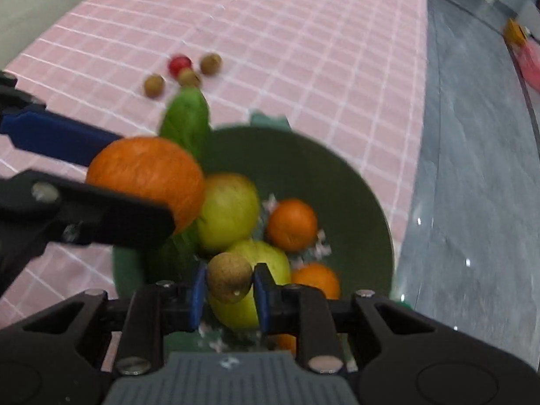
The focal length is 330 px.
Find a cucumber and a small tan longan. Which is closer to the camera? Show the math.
Cucumber: at (187, 120), depth ≈ 19.9 cm
Small tan longan: at (229, 276), depth ≈ 14.3 cm
Comparison: 14.3 < 19.9
Answer: small tan longan
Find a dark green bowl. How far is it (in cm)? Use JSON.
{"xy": [340, 179], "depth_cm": 25.0}
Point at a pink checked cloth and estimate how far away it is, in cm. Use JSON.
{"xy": [279, 8], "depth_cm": 47.6}
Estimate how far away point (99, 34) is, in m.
0.426
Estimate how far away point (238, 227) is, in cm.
24.9
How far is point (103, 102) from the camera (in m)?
0.362
